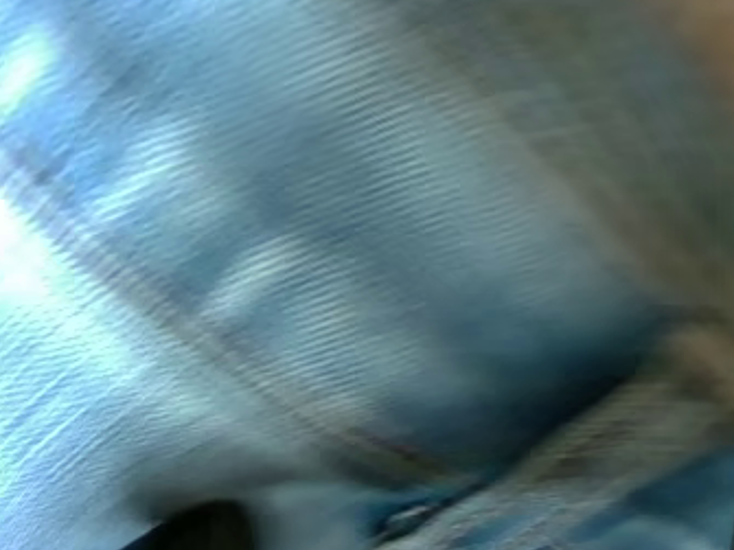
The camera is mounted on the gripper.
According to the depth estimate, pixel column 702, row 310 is 9 cm from the camera.
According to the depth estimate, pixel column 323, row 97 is 10 cm from the camera.
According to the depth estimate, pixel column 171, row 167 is 11 cm from the camera.
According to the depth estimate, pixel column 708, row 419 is 9 cm from the camera.
